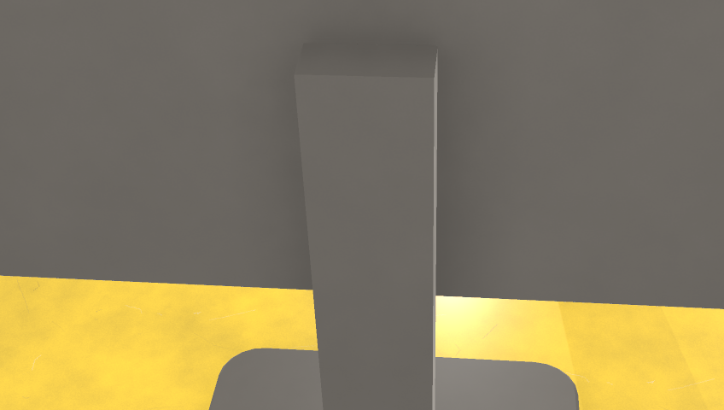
Note to self: check how much farther point <441, 360> is from the camera than point <173, 109>. (in centimetres)
19.7
Which has the larger depth value, point <229, 30> or point <110, 284>?
point <110, 284>
how far away is point <309, 398> from the camera in this shot
(in centimetres)
64.7
I'd like the distance from the camera to point <364, 359>. (in centimetres)
51.5
